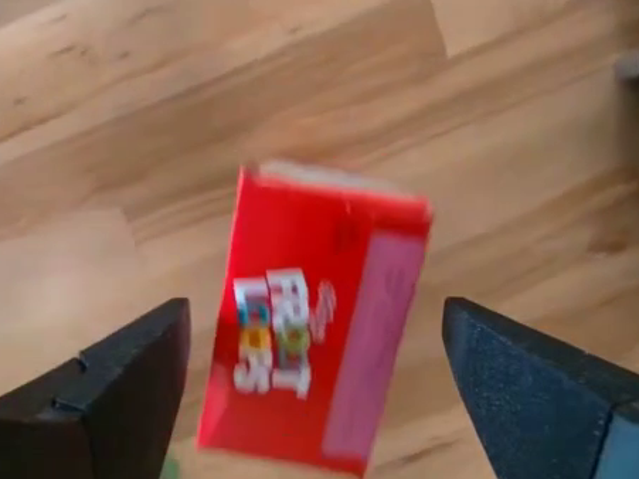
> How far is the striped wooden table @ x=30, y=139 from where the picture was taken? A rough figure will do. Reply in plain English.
Depth: 8 inches.
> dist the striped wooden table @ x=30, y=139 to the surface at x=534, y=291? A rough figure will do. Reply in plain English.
About 10 inches, straight-line.
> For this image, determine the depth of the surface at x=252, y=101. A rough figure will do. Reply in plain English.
Approximately 8 inches.
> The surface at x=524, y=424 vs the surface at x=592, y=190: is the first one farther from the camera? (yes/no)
no
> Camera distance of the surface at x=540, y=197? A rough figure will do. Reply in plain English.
About 9 inches.
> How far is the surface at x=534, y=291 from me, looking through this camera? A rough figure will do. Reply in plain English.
9 inches, roughly.
